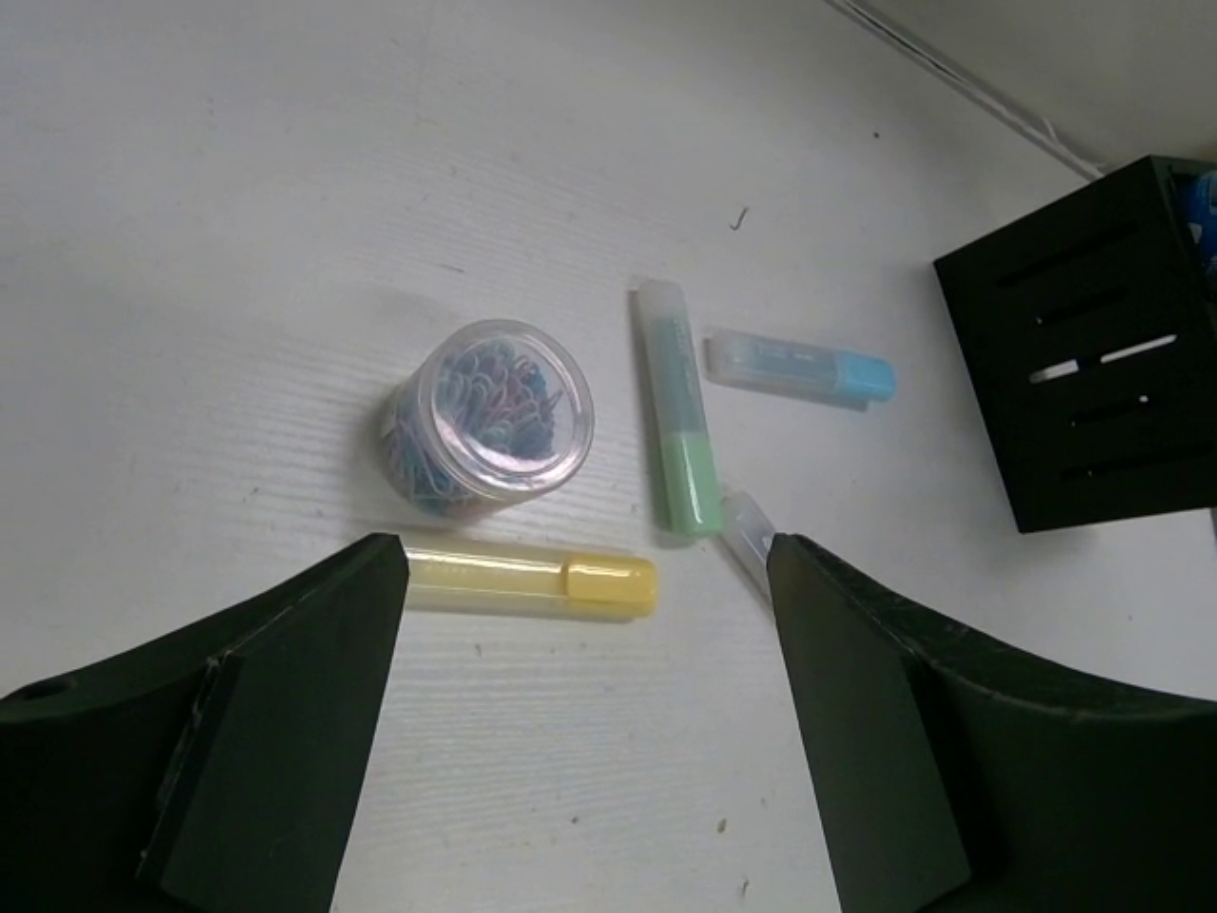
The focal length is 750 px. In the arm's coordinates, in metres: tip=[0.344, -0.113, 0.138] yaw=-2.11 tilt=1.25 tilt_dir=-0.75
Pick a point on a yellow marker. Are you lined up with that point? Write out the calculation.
Yellow marker: at (459, 575)
Spot straight below the gripper: (397, 610)
Gap right in the image: about 0.018 m
Gap up in the image: about 0.013 m
Image right, in the arm's axes = (cos(yaw), sin(yaw)) = (cos(-2.11), sin(-2.11)) = (-0.513, -0.858)
Image up, in the arm's axes = (-sin(yaw), cos(yaw)) = (0.858, -0.513)
Move = gap right * image right + gap up * image up = 0.018 * (-0.513, -0.858) + 0.013 * (0.858, -0.513) = (0.002, -0.022) m
Goal = tip + move = (0.344, -0.113) + (0.002, -0.022) = (0.346, -0.135) m
Distance to move = sqrt(0.002^2 + (-0.022)^2) = 0.022 m
Lined up (within 0.02 m)? 0.022 >= 0.02, so no
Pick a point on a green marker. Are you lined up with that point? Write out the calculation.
Green marker: at (691, 480)
Spot straight below the gripper: (397, 610)
Gap right in the image: about 0.115 m
Gap up in the image: about 0.059 m
Image right, in the arm's axes = (cos(yaw), sin(yaw)) = (cos(-2.11), sin(-2.11)) = (-0.513, -0.858)
Image up, in the arm's axes = (-sin(yaw), cos(yaw)) = (0.858, -0.513)
Move = gap right * image right + gap up * image up = 0.115 * (-0.513, -0.858) + 0.059 * (0.858, -0.513) = (-0.008, -0.129) m
Goal = tip + move = (0.344, -0.113) + (-0.008, -0.129) = (0.336, -0.242) m
Distance to move = sqrt((-0.008)^2 + (-0.129)^2) = 0.129 m
Lined up (within 0.02 m)? 0.129 >= 0.02, so no
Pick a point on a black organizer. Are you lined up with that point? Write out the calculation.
Black organizer: at (1084, 309)
Spot straight below the gripper: (397, 610)
Gap right in the image: about 0.356 m
Gap up in the image: about 0.179 m
Image right, in the arm's axes = (cos(yaw), sin(yaw)) = (cos(-2.11), sin(-2.11)) = (-0.513, -0.858)
Image up, in the arm's axes = (-sin(yaw), cos(yaw)) = (0.858, -0.513)
Move = gap right * image right + gap up * image up = 0.356 * (-0.513, -0.858) + 0.179 * (0.858, -0.513) = (-0.029, -0.397) m
Goal = tip + move = (0.344, -0.113) + (-0.029, -0.397) = (0.315, -0.510) m
Distance to move = sqrt((-0.029)^2 + (-0.397)^2) = 0.398 m
Lined up (within 0.02 m)? 0.398 >= 0.02, so no
